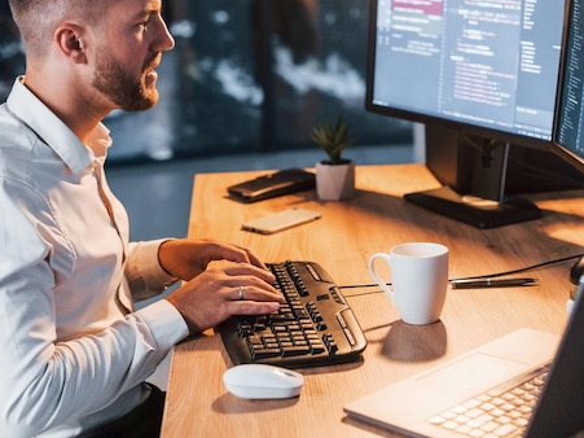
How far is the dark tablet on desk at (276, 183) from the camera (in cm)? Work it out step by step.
Endpoints: (228, 194), (315, 176)
Actual size ≈ 20.2 cm
Size in pixels = √((315 − 228)² + (194 − 176)²) = 89 px
Focal length ≈ 1040 px
Depth = focal length × actual size / size in pixels = 1040 × 20.2 / 89 = 236.0 cm
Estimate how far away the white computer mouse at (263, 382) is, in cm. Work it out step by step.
Endpoints: (223, 381), (304, 381)
Actual size ≈ 10.3 cm
Size in pixels = 304 − 223 = 81 px
Depth = focal length × actual size / size in pixels = 1040 × 10.3 / 81 = 132.2 cm
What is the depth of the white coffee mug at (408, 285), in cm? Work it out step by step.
Endpoints: (411, 242), (411, 325)
Actual size ≈ 12.3 cm
Size in pixels = 325 − 242 = 83 px
Depth = focal length × actual size / size in pixels = 1040 × 12.3 / 83 = 154.1 cm
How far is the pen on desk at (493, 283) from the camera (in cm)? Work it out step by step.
Endpoints: (449, 284), (537, 281)
Actual size ≈ 14.4 cm
Size in pixels = √((537 − 449)² + (284 − 281)²) = 88 px
Depth = focal length × actual size / size in pixels = 1040 × 14.4 / 88 = 170.2 cm
